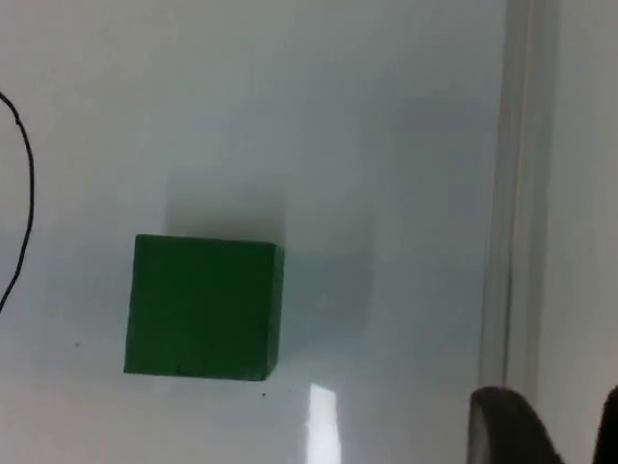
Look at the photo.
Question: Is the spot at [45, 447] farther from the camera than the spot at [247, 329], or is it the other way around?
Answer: the spot at [45, 447]

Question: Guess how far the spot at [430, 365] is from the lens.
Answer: 0.273 metres

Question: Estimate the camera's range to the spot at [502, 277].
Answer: 0.276 metres

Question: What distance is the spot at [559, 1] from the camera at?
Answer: 0.293 metres

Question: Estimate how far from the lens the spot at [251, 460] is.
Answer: 0.272 metres

